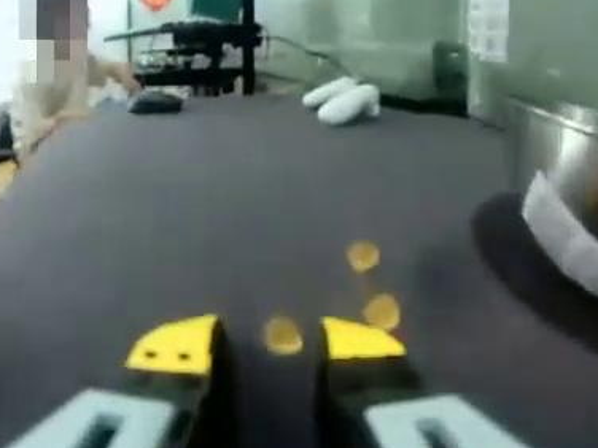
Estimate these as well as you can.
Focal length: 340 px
1. So how much further back is pixel x=199, y=2 than pixel x=471, y=154, then?
a: 91.7 centimetres
b: 26.6 centimetres
c: 49.4 centimetres
b: 26.6 centimetres
2. Say which is nearer to the lens: pixel x=312, y=281 or pixel x=250, y=378.
a: pixel x=250, y=378
b: pixel x=312, y=281
a: pixel x=250, y=378
3. Which one's further back, pixel x=465, y=145 or pixel x=398, y=83?
a: pixel x=398, y=83
b: pixel x=465, y=145
a: pixel x=398, y=83
